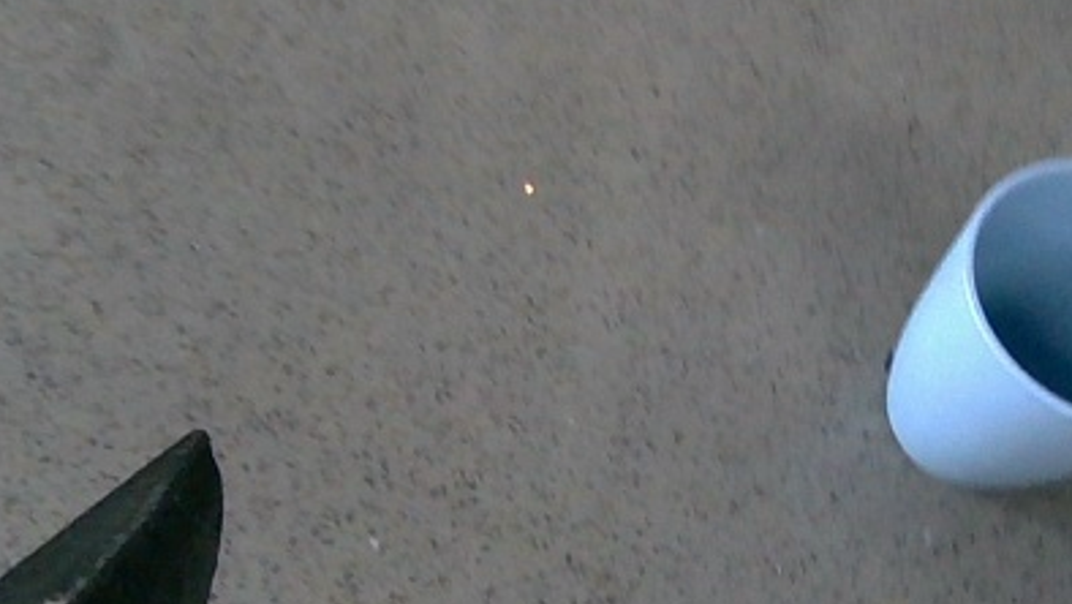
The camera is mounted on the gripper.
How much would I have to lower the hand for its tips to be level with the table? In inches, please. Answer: 9.8 inches.
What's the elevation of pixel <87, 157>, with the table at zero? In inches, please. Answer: 0.0 inches.
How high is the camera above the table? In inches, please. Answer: 13.7 inches.
